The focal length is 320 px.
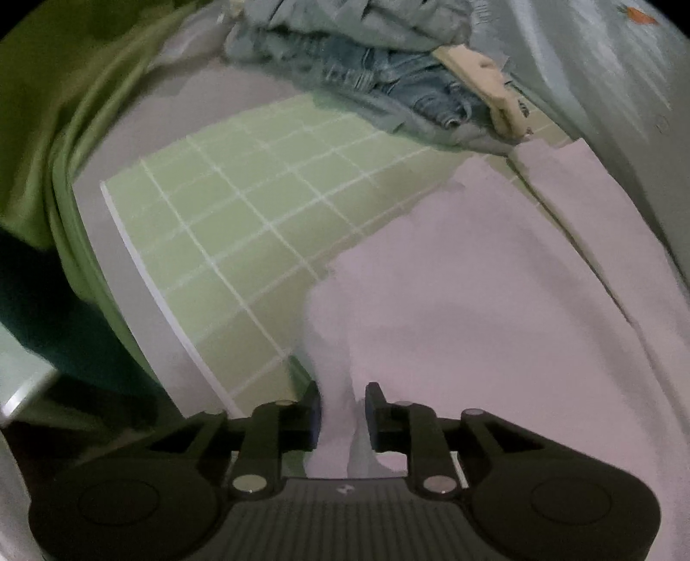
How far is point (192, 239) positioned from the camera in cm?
20.2

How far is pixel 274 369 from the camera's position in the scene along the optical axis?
0.589ft

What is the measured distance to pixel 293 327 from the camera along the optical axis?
19.1cm

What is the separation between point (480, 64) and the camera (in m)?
0.282

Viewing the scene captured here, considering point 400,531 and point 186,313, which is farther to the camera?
point 186,313

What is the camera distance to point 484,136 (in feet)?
0.994

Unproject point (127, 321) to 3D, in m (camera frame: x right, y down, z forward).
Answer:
(-0.136, 0.007, 0.174)

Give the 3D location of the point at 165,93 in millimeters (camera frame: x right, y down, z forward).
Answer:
(-202, -248, 268)

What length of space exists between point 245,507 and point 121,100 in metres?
0.399

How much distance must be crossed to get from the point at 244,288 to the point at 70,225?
0.229 m

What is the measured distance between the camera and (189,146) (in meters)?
0.236

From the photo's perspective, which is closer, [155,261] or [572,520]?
[572,520]

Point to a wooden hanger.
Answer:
[487,82]

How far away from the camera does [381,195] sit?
0.799 ft

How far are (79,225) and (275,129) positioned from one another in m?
0.196

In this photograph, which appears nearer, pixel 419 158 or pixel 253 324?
pixel 253 324

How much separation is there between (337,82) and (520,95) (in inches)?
16.05

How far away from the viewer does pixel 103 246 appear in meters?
0.190
